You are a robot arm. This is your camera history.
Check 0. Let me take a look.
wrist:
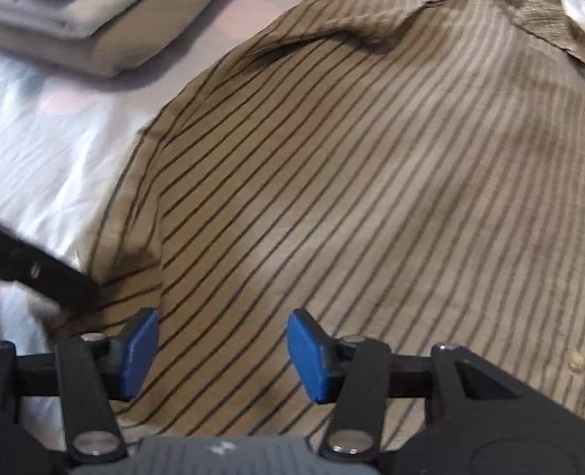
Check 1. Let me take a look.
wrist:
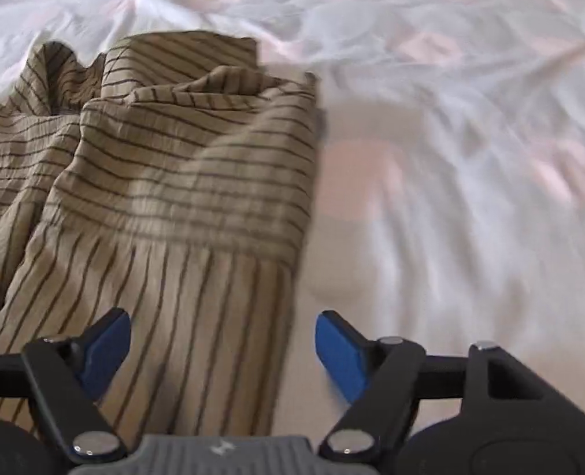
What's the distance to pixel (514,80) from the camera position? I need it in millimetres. 310 millimetres.
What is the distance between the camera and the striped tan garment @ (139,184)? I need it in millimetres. 232 millimetres.
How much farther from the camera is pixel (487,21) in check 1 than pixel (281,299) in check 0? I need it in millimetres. 155 millimetres.
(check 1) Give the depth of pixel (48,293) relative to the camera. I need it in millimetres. 195 millimetres.
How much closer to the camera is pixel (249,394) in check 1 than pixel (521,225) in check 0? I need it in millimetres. 95 millimetres.
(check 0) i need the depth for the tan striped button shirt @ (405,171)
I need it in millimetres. 276 millimetres.
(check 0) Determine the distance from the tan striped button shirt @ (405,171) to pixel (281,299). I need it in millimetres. 118 millimetres.
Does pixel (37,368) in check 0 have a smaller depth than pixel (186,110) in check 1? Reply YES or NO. YES.
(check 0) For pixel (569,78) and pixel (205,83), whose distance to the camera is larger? Pixel (569,78).
